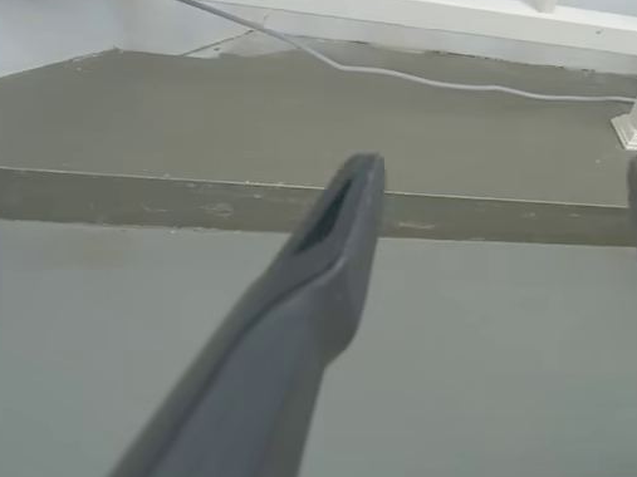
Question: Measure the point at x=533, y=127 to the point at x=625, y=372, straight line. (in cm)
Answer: around 34.6 cm

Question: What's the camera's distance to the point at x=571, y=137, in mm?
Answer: around 788 mm

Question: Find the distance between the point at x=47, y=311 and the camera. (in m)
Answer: around 0.680 m

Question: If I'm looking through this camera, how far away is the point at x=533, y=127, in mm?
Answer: around 801 mm

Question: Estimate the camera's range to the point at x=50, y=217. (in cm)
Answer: around 74.8 cm

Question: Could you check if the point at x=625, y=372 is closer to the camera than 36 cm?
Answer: no

